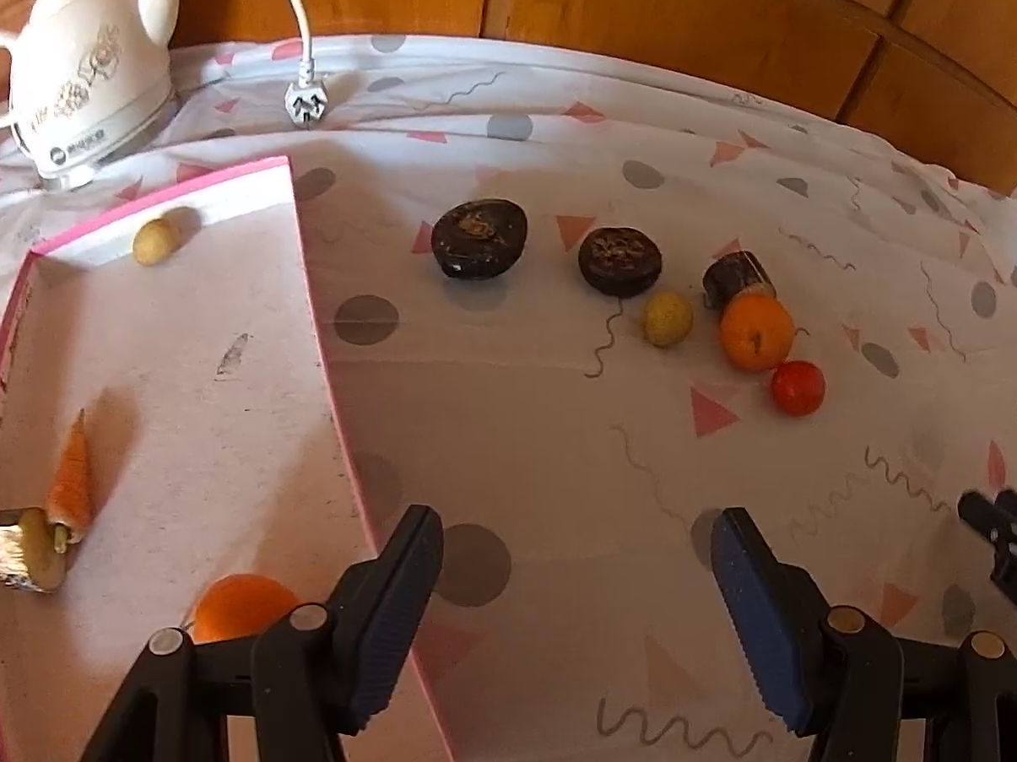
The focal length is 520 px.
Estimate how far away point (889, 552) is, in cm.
21.5
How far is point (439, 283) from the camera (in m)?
0.248
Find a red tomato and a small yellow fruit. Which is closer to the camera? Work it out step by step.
Red tomato: at (797, 387), depth ≈ 24.1 cm
Small yellow fruit: at (154, 240), depth ≈ 20.0 cm
Depths: 20.0 < 24.1
Closer: small yellow fruit
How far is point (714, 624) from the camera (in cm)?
18.0
